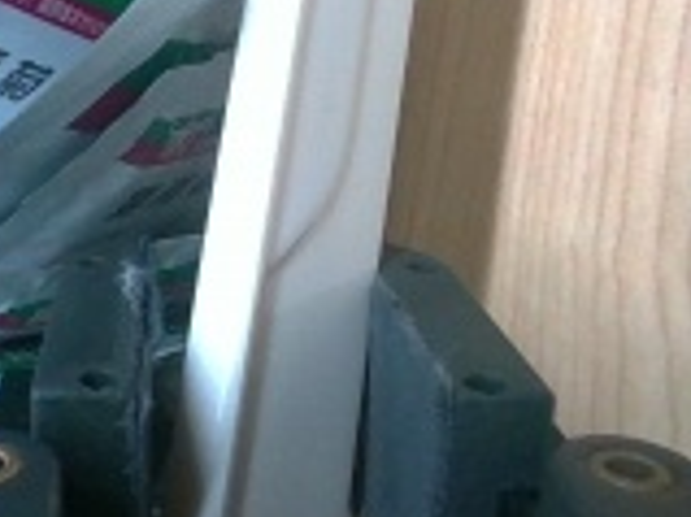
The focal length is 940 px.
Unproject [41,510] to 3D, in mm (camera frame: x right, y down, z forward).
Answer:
(-21, 17, 62)

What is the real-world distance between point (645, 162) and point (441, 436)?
0.189ft

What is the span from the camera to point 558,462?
0.073 meters

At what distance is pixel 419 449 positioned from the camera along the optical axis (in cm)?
7.8

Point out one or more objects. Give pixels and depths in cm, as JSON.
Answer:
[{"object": "white plastic tray", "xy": [306, 206], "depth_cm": 8.8}]

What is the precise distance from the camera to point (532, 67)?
133 millimetres

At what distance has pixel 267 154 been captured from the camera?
0.087 m

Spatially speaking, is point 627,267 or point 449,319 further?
point 627,267

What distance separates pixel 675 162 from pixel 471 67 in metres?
0.035

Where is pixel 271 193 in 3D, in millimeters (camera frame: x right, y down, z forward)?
(-7, -6, 86)

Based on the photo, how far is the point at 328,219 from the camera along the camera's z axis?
90 mm

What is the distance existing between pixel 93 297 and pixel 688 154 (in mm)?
69

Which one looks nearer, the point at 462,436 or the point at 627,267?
the point at 462,436

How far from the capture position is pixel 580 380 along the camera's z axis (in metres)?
0.117

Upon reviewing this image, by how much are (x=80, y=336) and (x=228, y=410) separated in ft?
0.048

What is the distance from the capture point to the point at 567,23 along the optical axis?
0.131 metres

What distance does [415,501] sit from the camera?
78mm
